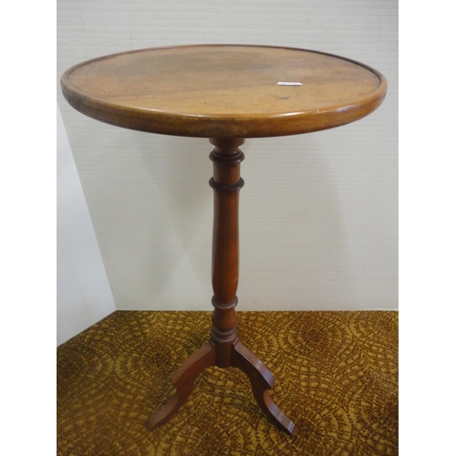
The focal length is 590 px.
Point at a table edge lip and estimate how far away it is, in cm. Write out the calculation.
Location: (200, 120)
Endpoints: (66, 98), (380, 104)
Apparent size = sqrt((380 - 66)^2 + (104 - 98)^2) = 314 px
Real size: about 44.7 cm
Distance = focal length * real size / apparent size = 590 * 44.7 / 314 = 84.0 cm
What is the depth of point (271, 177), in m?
1.379
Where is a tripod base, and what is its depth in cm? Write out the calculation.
Location: (237, 361)
Endpoints: (171, 383), (272, 385)
Apparent size = sqrt((272 - 171)^2 + (385 - 383)^2) = 101 px
Real size: about 20.7 cm
Distance = focal length * real size / apparent size = 590 * 20.7 / 101 = 120.9 cm
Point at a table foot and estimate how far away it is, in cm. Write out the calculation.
Location: (260, 385)
Endpoints: (235, 343), (290, 435)
Apparent size = sqrt((290 - 235)^2 + (435 - 343)^2) = 107 px
Real size: about 22.1 cm
Distance = focal length * real size / apparent size = 590 * 22.1 / 107 = 121.9 cm
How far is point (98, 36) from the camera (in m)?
1.229
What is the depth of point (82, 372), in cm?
136.4
